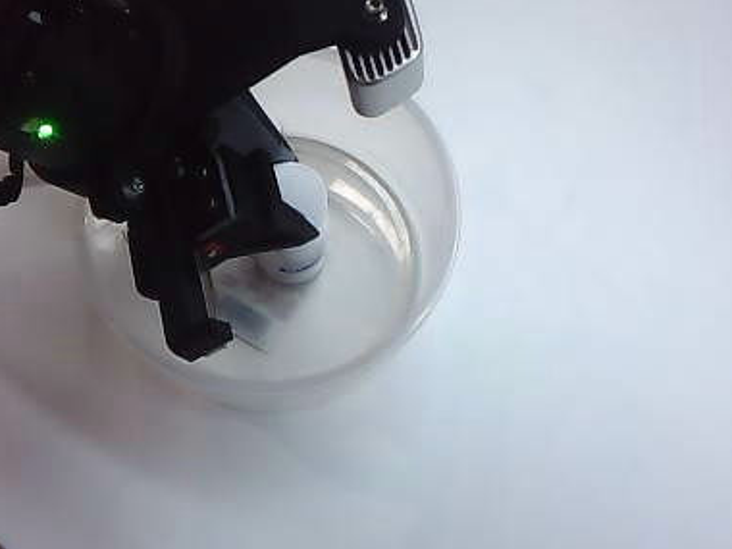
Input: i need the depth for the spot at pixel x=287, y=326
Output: 0.412 meters
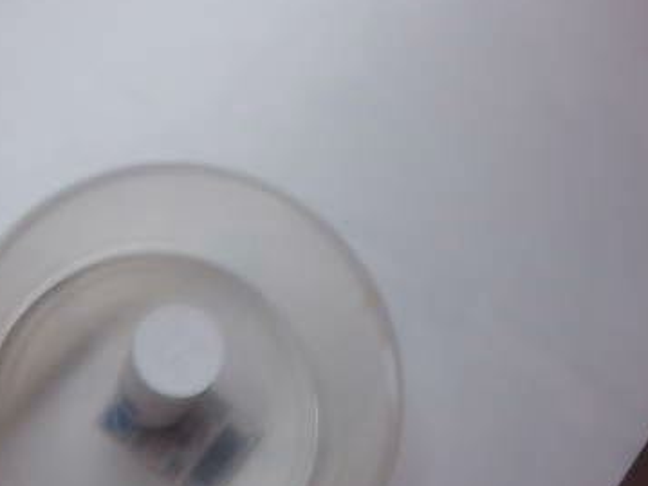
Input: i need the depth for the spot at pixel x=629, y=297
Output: 0.427 meters
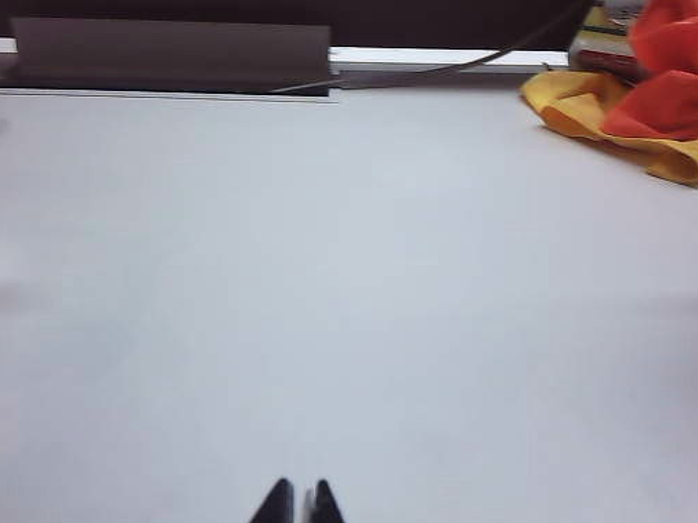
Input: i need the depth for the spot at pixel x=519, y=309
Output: 0.373 meters
